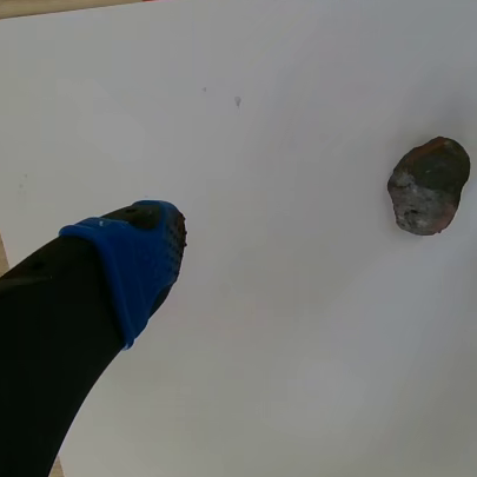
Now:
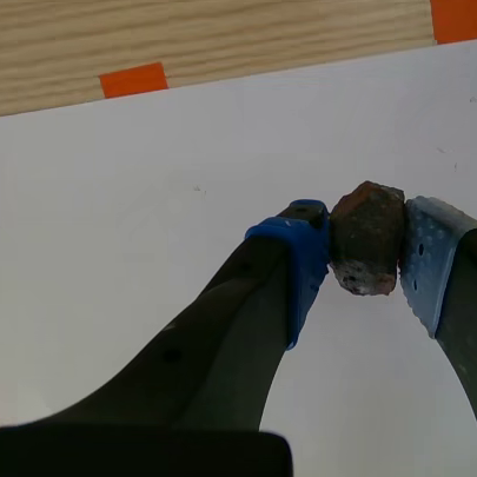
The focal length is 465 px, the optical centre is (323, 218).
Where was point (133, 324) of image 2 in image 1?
hidden
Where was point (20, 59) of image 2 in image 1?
out of view
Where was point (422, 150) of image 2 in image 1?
[475, 73]
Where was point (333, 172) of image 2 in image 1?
[382, 92]
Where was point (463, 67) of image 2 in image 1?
out of view
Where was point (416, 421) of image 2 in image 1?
[446, 346]
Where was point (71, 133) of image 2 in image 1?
[105, 39]
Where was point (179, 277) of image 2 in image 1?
[217, 196]
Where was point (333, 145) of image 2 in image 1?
[384, 63]
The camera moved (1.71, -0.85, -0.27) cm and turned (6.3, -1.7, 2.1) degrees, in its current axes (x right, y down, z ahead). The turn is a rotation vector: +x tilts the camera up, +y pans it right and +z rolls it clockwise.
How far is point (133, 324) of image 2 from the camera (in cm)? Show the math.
In image 1: hidden, so can't triangulate
Depth ≈ 14.8 cm
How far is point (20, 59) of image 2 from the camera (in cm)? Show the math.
In image 1: out of view, so can't triangulate
Depth ≈ 13.8 cm
